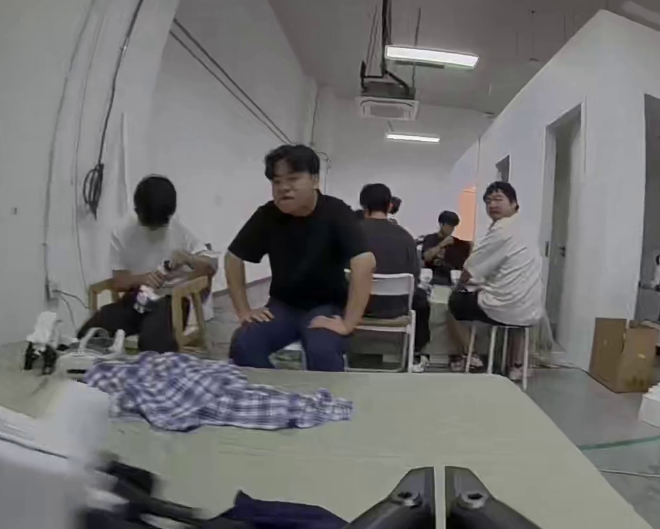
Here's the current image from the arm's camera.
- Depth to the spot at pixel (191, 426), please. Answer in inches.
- 28.8 inches
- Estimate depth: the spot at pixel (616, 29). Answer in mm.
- 2026 millimetres
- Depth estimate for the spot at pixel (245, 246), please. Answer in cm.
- 153.0 centimetres
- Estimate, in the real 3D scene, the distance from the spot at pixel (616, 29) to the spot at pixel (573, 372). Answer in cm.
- 290.9 centimetres
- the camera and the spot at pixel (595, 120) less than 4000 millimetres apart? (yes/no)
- yes
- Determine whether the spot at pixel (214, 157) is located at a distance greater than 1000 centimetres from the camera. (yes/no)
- no
